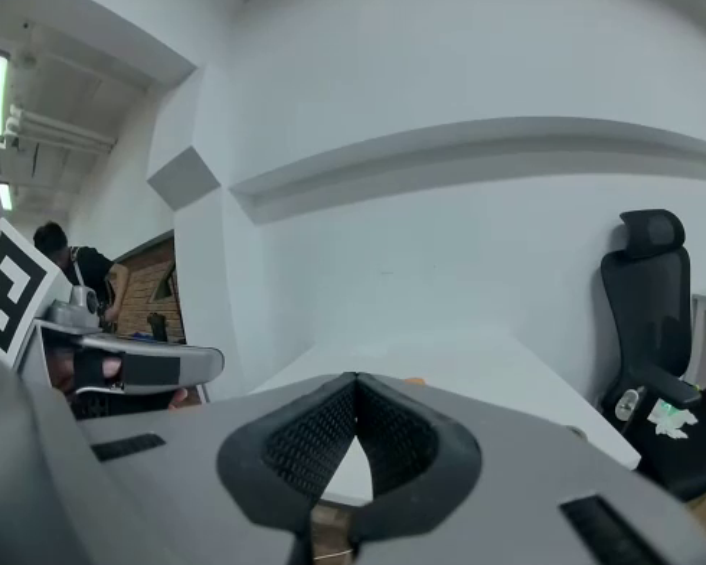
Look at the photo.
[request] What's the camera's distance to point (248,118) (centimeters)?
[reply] approximately 76.3 centimeters
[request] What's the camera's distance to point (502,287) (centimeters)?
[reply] approximately 68.2 centimeters
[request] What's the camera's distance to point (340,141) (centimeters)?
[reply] approximately 65.4 centimeters
